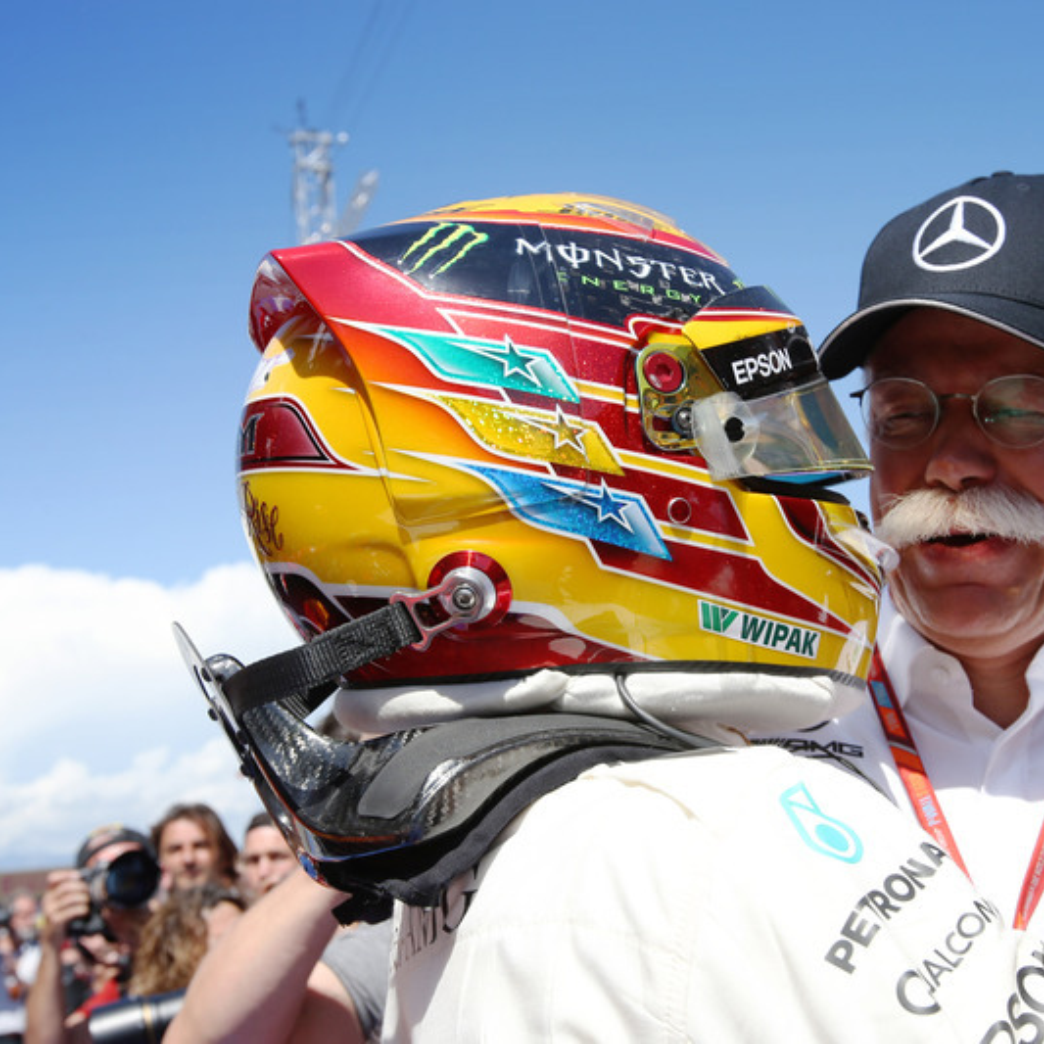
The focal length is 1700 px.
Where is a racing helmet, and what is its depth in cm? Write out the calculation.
Pixel: (523, 518)
Edges: (271, 811), (735, 277)
Span in the image = sqrt((735 - 271)**2 + (811 - 277)**2) = 707 px
Physical span ~ 38.6 cm
Distance = focal length * physical span / span in the image = 1700 * 38.6 / 707 = 92.8 cm
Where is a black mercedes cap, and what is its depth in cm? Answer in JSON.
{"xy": [997, 271], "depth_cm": 114.5}
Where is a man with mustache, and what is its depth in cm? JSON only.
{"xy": [1017, 569], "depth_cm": 117.9}
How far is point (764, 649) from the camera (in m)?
0.96
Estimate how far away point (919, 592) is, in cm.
120.9
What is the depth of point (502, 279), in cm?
94.0
